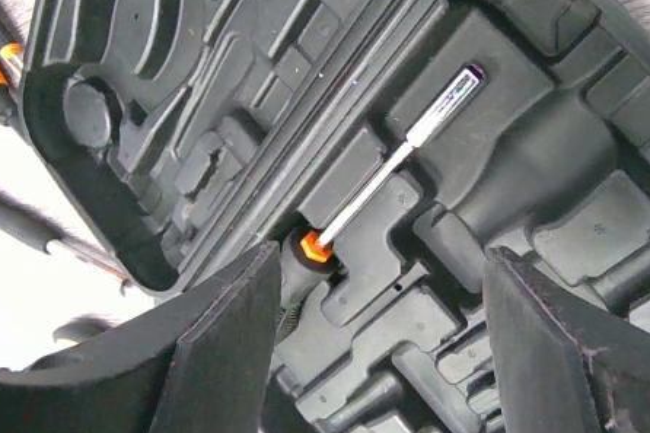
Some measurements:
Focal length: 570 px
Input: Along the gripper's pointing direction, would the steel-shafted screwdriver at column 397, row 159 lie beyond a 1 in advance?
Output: yep
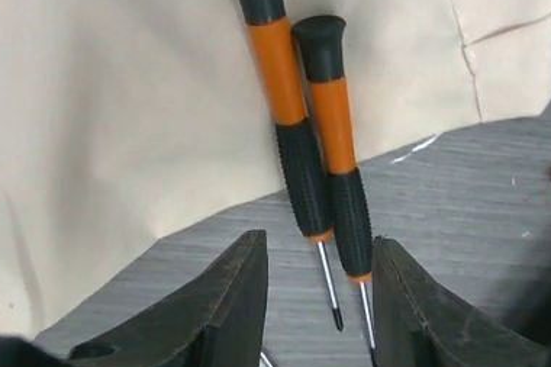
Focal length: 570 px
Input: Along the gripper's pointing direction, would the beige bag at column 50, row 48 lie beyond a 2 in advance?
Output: nope
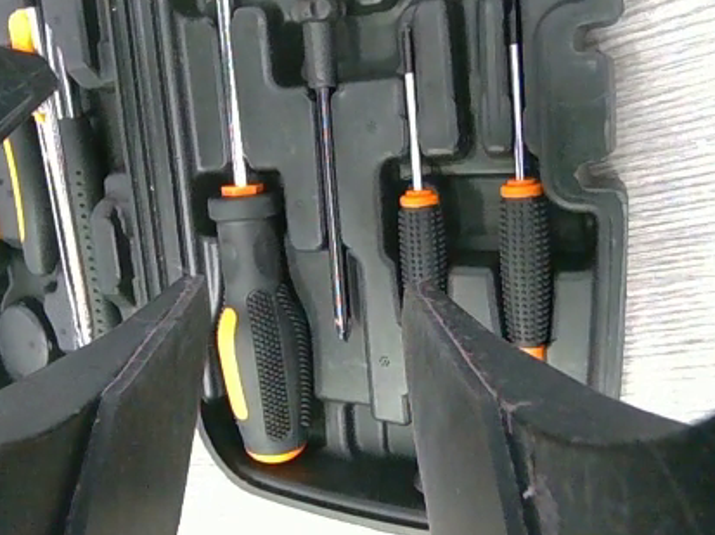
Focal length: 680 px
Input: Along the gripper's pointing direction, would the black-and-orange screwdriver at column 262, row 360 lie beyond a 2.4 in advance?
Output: nope
